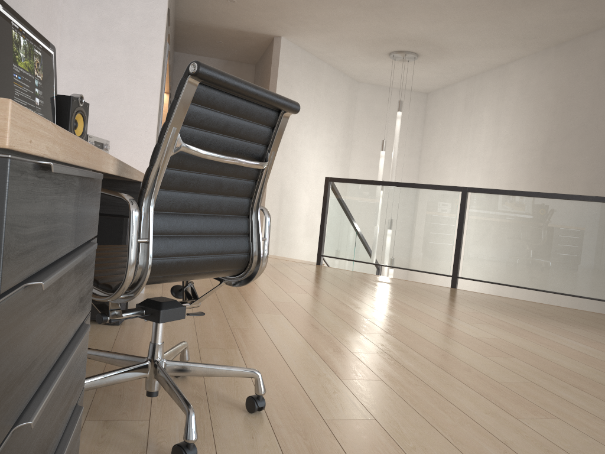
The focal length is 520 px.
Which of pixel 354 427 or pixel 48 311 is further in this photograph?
pixel 354 427

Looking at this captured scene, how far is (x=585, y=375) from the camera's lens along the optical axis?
2526mm

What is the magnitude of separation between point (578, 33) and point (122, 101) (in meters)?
4.65

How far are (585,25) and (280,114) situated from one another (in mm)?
4836

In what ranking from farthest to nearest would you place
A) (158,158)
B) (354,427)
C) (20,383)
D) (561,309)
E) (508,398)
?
(561,309) > (508,398) > (354,427) > (158,158) > (20,383)

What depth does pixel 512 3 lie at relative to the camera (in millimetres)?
4819

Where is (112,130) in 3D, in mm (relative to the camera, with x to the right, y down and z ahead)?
(-1189, -601, 3281)

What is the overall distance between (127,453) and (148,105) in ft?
8.04

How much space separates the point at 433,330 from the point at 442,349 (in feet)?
1.43

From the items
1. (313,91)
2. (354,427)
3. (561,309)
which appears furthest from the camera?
(313,91)

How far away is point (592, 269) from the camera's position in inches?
180

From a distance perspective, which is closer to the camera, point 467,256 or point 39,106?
point 39,106

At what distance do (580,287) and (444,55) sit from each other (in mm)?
3392

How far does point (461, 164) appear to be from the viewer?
7496mm

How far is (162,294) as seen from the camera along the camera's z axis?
3.43 meters

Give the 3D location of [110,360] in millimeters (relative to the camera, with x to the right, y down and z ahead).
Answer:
(-601, 419, 1642)

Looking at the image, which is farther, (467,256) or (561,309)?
(467,256)

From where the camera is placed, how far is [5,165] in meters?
0.45

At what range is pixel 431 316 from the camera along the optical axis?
11.8ft

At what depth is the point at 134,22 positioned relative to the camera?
10.7ft

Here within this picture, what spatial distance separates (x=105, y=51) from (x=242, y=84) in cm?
228

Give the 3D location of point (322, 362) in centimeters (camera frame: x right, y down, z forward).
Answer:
(9, 59, 229)

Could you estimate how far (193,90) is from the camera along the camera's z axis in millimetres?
1261
